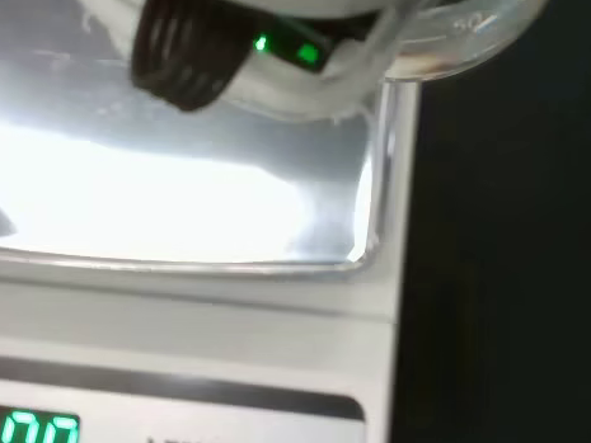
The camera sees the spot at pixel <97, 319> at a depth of 22 cm.
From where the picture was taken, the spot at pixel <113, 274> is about 23 cm away.
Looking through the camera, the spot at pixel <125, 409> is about 21 cm away.
